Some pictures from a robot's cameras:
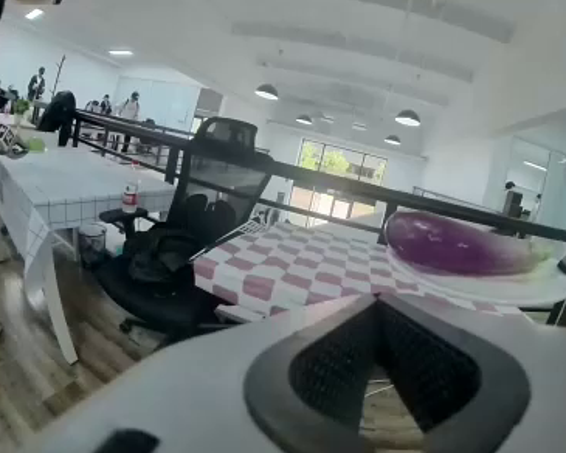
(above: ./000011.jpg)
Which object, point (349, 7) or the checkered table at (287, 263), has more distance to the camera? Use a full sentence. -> Between point (349, 7) and the checkered table at (287, 263), the one lying at greater depth is point (349, 7).
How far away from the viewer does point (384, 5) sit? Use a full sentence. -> In this image, the depth of point (384, 5) is roughly 230 centimetres.
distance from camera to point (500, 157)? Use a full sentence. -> From the lens, point (500, 157) is about 260 centimetres away.
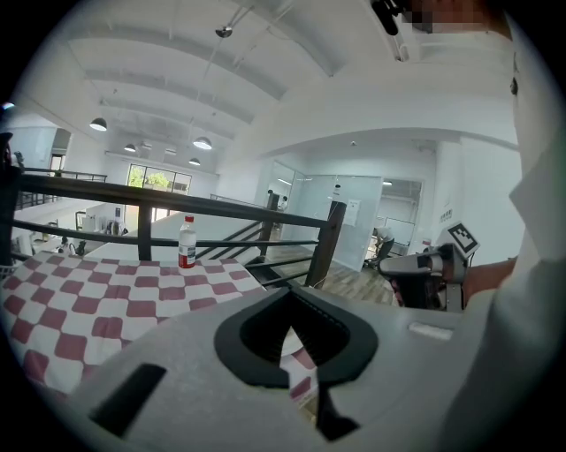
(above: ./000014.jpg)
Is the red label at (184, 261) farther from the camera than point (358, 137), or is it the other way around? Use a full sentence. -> Measured from the camera, the farther of the red label at (184, 261) and point (358, 137) is point (358, 137).
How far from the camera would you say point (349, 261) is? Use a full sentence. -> Point (349, 261) lies at roughly 329 centimetres from the camera.
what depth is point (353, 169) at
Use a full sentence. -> The depth of point (353, 169) is 335 centimetres.
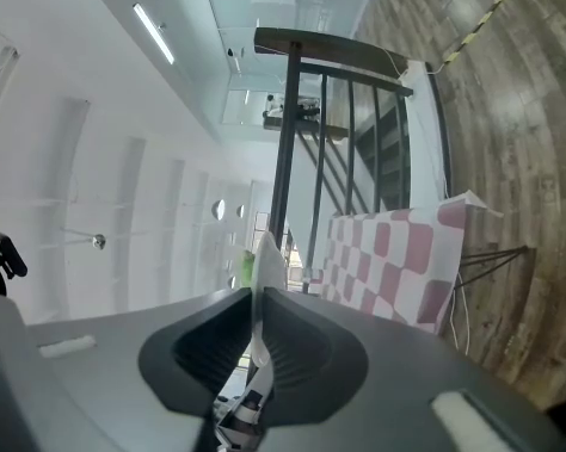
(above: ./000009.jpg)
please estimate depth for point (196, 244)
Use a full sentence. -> From where the picture was taken, point (196, 244) is about 543 centimetres away.
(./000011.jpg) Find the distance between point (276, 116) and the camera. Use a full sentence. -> By my estimate, point (276, 116) is 668 centimetres from the camera.
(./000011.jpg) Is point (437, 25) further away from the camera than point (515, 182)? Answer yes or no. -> No.
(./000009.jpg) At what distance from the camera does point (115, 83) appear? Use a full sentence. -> The z-distance from the camera to point (115, 83) is 110 centimetres.
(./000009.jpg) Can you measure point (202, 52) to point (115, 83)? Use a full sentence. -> The distance from point (202, 52) to point (115, 83) is 247 centimetres.
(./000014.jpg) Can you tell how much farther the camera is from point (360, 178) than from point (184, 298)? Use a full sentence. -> Along the depth axis, point (360, 178) lies beyond point (184, 298) by 295 centimetres.
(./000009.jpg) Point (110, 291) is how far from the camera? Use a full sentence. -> Looking through the camera, point (110, 291) is about 252 centimetres away.
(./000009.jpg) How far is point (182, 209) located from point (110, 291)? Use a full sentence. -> The segment joining point (182, 209) and point (110, 291) has a length of 275 centimetres.
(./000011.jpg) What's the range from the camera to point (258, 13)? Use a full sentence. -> The distance between the camera and point (258, 13) comes out to 362 centimetres.
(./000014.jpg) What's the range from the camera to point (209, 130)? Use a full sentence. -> From the lens, point (209, 130) is about 367 centimetres away.
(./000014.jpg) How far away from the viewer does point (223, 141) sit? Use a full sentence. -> Point (223, 141) is at a depth of 441 centimetres.
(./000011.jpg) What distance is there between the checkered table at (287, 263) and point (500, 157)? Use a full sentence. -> The estimated distance from point (500, 157) to the checkered table at (287, 263) is 407 centimetres.
